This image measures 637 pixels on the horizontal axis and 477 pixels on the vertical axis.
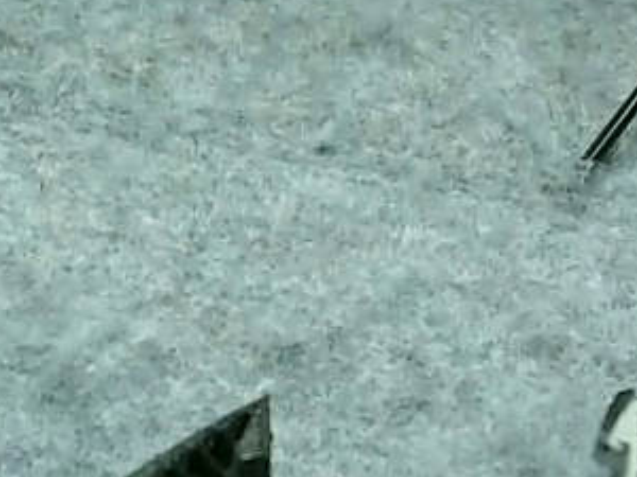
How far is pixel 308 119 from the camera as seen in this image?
0.665 feet

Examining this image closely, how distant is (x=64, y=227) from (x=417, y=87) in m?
0.08

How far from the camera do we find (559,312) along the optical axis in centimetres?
18.9

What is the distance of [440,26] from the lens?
0.723 feet

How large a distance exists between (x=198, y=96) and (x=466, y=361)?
78 mm

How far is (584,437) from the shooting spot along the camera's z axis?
0.18m

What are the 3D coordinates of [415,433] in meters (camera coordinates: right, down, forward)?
(0.018, 0.036, 0.173)

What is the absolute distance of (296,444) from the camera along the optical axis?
0.17 meters

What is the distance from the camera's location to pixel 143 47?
0.674ft

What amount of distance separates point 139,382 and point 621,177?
0.366 feet

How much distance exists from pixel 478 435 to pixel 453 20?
0.324 ft

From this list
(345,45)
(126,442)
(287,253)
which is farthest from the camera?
(345,45)

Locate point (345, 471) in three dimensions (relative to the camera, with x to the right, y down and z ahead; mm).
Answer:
(5, 41, 168)

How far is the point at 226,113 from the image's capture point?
0.658ft

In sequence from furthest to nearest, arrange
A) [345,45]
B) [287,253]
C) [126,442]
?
1. [345,45]
2. [287,253]
3. [126,442]

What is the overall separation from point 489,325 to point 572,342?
0.02m

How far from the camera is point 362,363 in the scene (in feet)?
0.58

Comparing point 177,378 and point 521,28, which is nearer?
point 177,378

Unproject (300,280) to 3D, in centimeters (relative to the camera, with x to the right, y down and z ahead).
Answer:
(-0.3, 0.8, 18.4)

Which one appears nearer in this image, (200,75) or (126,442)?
(126,442)

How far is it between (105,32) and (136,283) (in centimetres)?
5.9

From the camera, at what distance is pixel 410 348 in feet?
0.59

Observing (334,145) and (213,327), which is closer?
(213,327)
